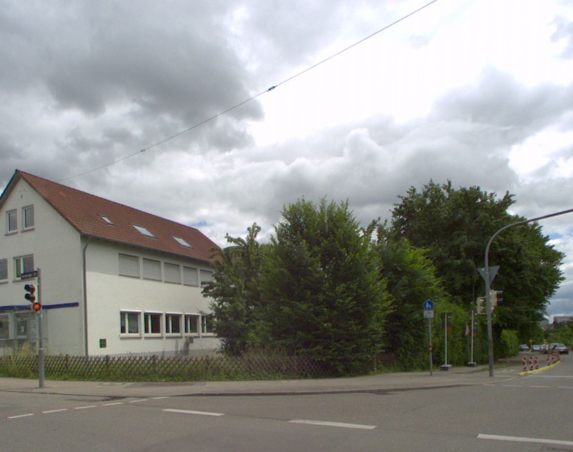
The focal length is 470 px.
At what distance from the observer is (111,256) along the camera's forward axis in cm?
2556

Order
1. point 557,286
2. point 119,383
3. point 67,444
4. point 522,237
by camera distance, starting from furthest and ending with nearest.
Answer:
point 557,286, point 522,237, point 119,383, point 67,444

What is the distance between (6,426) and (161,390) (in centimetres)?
510

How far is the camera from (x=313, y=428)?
716 cm

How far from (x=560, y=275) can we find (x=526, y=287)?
31.7 feet

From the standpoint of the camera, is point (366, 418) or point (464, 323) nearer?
point (366, 418)

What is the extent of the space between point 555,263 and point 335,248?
3625 cm

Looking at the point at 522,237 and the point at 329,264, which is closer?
the point at 329,264

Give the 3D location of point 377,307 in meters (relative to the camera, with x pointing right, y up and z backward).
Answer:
(3.85, -3.45, -20.33)

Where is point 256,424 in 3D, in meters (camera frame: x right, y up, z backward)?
(-0.51, -3.25, -7.38)

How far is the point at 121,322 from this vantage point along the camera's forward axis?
25.2 metres

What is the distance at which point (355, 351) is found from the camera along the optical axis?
1850 cm

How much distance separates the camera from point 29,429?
23.7 feet

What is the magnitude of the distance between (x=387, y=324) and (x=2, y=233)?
2209 cm

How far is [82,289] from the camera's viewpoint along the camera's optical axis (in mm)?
23198

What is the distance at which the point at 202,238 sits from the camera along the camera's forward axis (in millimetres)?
39699

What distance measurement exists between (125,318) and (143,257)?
3929mm

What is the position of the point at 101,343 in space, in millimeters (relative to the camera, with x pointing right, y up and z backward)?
(-9926, -6085, -23684)

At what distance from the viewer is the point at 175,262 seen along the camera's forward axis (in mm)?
30778

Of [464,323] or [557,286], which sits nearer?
[464,323]

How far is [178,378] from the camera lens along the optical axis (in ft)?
49.9

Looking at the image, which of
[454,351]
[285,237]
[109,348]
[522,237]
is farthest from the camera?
[522,237]

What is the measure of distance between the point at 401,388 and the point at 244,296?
48.3ft
